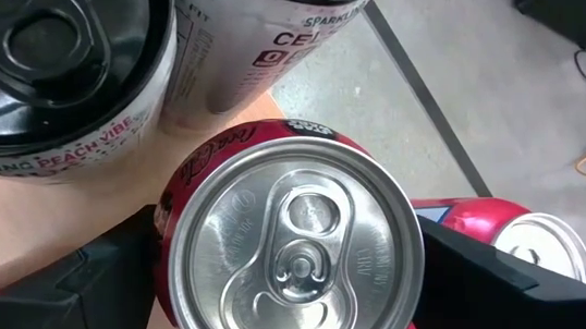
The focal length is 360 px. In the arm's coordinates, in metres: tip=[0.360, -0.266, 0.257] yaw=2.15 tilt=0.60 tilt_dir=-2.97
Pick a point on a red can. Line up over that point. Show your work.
Red can: pixel (296, 255)
Where the gripper would land: (283, 224)
Offset right in the image ≈ -0.009 m (measured in the arm's xy plane; from this camera angle, the point appears right of the landing spot)
Offset up in the image ≈ -0.007 m
Image right, in the arm's axes = (cos(yaw), sin(yaw)) = (cos(2.15), sin(2.15)) = (-0.547, 0.837)
Image up, in the arm's axes = (-sin(yaw), cos(yaw)) = (-0.837, -0.547)
Move = offset right × image right + offset up × image up = -0.009 × (-0.547, 0.837) + (-0.007) × (-0.837, -0.547) = (0.011, -0.004) m
Target = tip + move = (0.360, -0.266) + (0.011, -0.004) = (0.371, -0.270) m
Length of the move = √(0.011² + (-0.004)²) = 0.012 m
Lined up before the move (within 0.02 m)? 0.012 < 0.02, so yes
